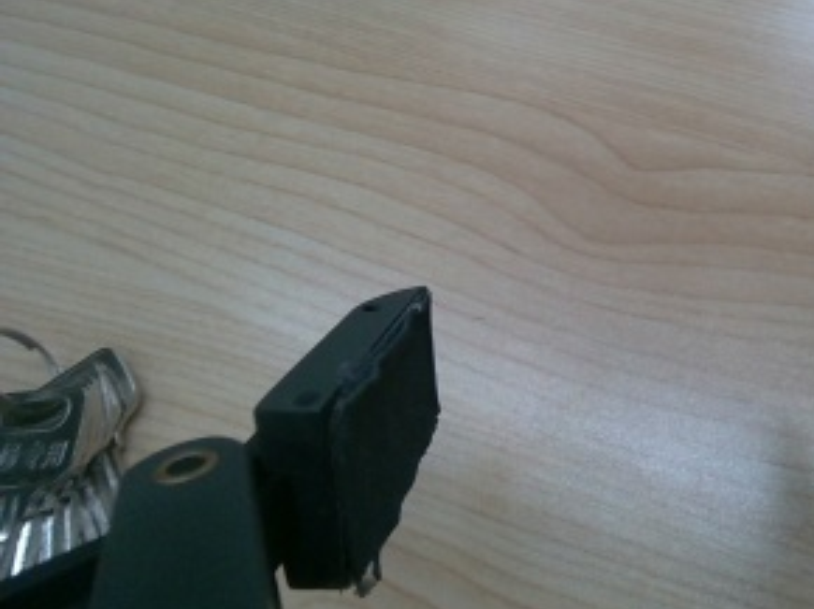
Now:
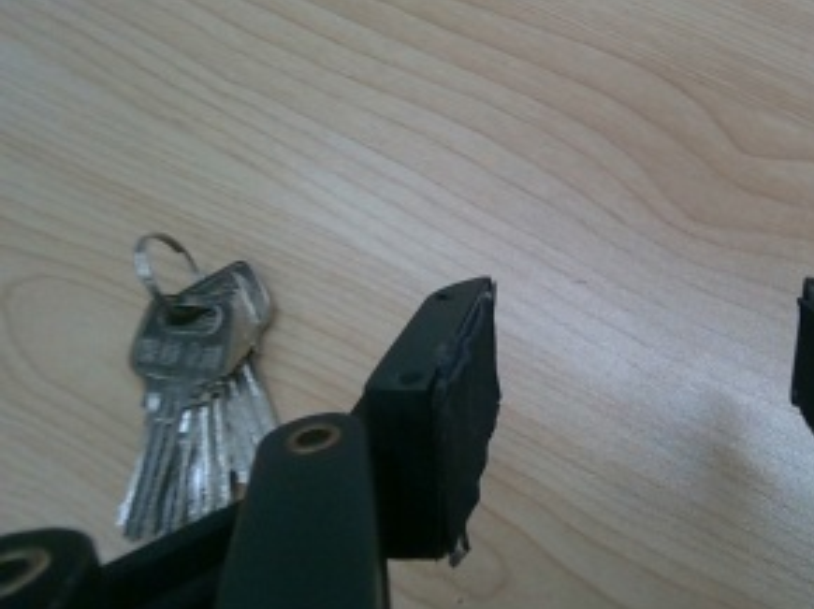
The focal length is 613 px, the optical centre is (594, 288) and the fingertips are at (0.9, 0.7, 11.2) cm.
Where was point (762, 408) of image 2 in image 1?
[684, 422]
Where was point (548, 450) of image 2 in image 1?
[454, 504]
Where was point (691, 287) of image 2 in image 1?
[596, 308]
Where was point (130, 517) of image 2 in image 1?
out of view
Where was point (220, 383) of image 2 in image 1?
[70, 484]
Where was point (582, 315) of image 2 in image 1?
[482, 353]
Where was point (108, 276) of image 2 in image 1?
out of view
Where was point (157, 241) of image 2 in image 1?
[6, 339]
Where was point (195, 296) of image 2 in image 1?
[45, 391]
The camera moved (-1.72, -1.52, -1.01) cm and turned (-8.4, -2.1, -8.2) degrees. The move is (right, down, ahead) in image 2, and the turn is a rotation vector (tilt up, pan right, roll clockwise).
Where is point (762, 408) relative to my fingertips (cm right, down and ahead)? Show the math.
Same point in image 1: (684, 422)
Lens distortion: small
With the camera's turn undone = (684, 422) rotated by (8.4, 2.1, 8.2) degrees = (691, 344)
Shift in x = 691 - 762 = -71 px
Pixels from centre = 691 - 594 = 97 px
Depth = (focal length * move right - pixels from centre * move ahead) / shift = (613 * (-1.72) - 97 * (-1.01)) / (-71) = (-1054.36 - (-97.97)) / (-71) = -956.39 / (-71) = 13.5 cm
Right of the camera = (x - centre x) * depth / focal length = (762 - 594) * 13.5 / 613 = 3.7 cm
Down from the camera = (y - centre y) * depth / focal length = (408 - 288) * 13.5 / 613 = 2.6 cm
Offset = (right, down, depth) - fingertips = (3.7, 2.6, 13.5) - (0.9, 0.7, 11.2) = (2.8, 1.9, 2.3) cm
Between the fingers? no
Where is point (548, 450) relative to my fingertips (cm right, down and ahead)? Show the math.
Same point in image 1: (454, 504)
Lens distortion: small
With the camera's turn undone = (454, 504) rotated by (8.4, 2.1, 8.2) degrees = (460, 387)
Shift in x = 460 - 548 = -88 px
Pixels from centre = 460 - 594 = -134 px
Depth = (focal length * move right - pixels from centre * move ahead) / shift = (613 * (-1.72) - (-134) * (-1.01)) / (-88) = (-1054.36 - 135.34) / (-88) = -1189.7 / (-88) = 13.5 cm
Right of the camera = (x - centre x) * depth / focal length = (548 - 594) * 13.5 / 613 = -1.0 cm
Down from the camera = (y - centre y) * depth / focal length = (450 - 288) * 13.5 / 613 = 3.6 cm
Offset = (right, down, depth) - fingertips = (-1.0, 3.6, 13.5) - (0.9, 0.7, 11.2) = (-1.9, 2.9, 2.3) cm
Between the fingers? no
